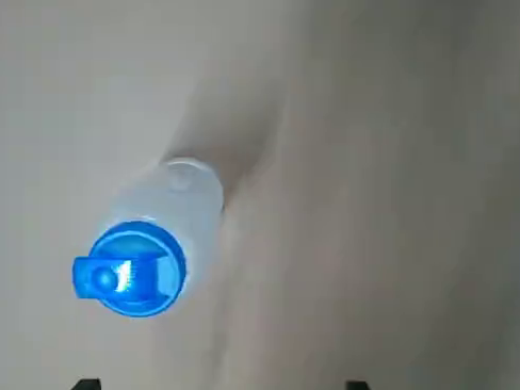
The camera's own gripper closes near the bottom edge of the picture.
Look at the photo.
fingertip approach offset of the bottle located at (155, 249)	11 cm.
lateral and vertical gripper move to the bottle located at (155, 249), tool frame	5 cm left and 4 cm up.
